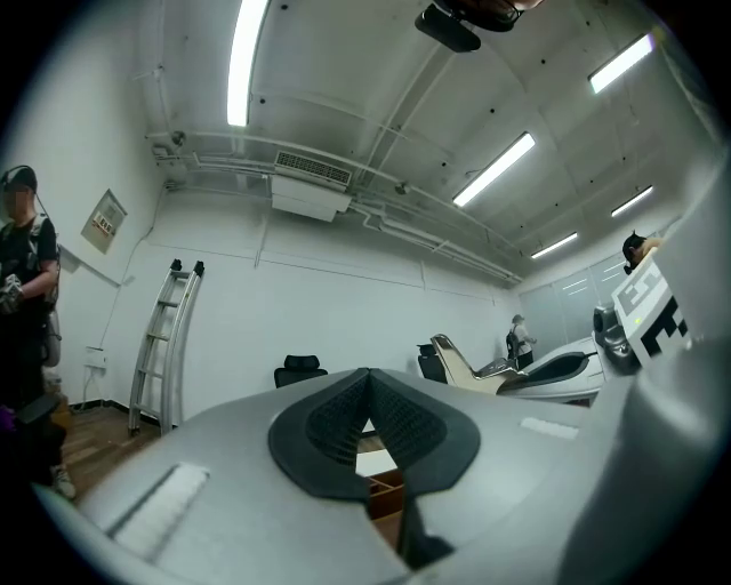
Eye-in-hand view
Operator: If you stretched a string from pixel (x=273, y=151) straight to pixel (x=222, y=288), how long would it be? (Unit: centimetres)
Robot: 524.8 cm.
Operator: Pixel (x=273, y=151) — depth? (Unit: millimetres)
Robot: 4890 mm.
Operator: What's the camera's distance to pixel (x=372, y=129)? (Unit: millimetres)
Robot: 4585 mm.
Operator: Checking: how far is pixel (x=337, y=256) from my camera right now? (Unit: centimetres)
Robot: 678.3 cm.
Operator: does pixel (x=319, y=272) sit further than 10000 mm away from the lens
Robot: No.
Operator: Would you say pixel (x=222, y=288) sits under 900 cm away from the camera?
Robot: Yes.
